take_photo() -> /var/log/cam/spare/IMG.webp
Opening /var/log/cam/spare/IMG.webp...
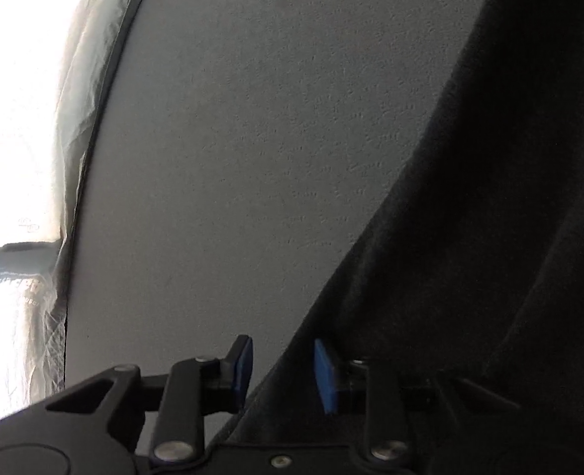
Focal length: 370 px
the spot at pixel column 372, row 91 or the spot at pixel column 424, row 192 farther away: spot at pixel column 372, row 91
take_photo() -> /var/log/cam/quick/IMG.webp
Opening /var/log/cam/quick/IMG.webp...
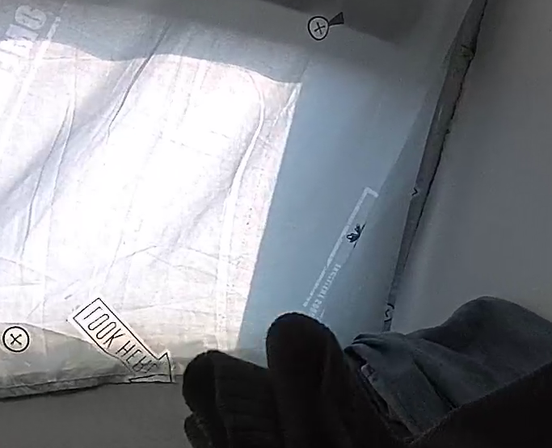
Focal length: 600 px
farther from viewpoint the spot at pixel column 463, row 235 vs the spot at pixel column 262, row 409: spot at pixel column 463, row 235
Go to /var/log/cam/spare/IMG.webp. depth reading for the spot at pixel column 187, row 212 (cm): 22.6
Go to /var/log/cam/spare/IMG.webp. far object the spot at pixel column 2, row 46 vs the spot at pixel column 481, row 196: spot at pixel column 2, row 46
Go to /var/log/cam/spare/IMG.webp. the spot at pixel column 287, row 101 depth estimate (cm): 17.0
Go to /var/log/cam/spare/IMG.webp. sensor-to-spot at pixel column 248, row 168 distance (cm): 18.9
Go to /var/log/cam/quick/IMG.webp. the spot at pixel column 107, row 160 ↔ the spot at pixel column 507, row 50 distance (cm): 50.0
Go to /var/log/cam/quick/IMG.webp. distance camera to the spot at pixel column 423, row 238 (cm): 81.7
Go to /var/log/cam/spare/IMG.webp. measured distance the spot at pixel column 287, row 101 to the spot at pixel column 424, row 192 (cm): 9.2
